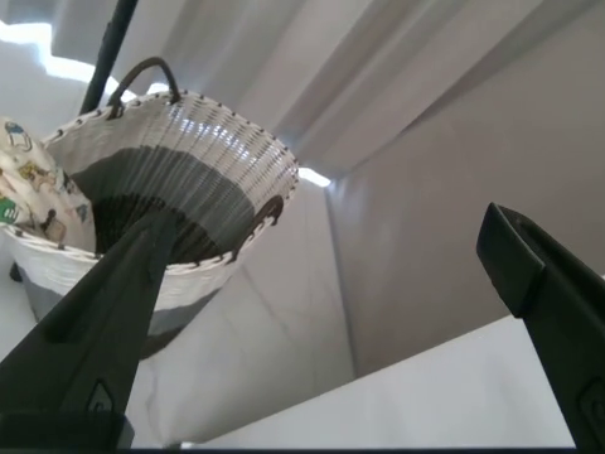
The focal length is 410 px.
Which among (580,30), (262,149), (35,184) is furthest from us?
(580,30)

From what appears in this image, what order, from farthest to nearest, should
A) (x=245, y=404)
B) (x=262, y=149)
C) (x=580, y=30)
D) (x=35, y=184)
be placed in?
1. (x=580, y=30)
2. (x=245, y=404)
3. (x=262, y=149)
4. (x=35, y=184)

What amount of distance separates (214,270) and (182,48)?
89.2cm

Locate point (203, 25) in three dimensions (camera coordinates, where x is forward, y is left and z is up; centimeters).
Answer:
(115.6, 28.2, 57.6)

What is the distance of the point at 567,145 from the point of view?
104.5 cm

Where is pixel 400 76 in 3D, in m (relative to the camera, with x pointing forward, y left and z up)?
(1.337, -0.323, 0.495)

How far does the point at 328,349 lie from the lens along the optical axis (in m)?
1.269

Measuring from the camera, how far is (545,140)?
1098 mm

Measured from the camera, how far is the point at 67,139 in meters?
0.562

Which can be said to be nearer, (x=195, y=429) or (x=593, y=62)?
(x=195, y=429)

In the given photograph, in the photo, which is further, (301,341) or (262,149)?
(301,341)

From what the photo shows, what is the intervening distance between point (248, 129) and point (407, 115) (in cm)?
81.9

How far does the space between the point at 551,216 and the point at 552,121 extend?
0.284 m

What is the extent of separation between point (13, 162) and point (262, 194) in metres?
0.523

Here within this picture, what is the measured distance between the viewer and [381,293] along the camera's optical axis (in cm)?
130.8

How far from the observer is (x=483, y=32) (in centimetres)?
123.4

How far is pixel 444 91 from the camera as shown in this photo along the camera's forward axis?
4.543 ft

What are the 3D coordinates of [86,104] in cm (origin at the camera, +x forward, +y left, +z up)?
(71.7, 38.5, 21.9)

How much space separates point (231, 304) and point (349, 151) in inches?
30.65

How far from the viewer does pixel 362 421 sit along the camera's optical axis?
441 mm

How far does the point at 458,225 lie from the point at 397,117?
0.486 meters

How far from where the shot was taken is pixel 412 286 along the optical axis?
48.57 inches

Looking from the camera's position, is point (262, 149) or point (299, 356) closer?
point (262, 149)
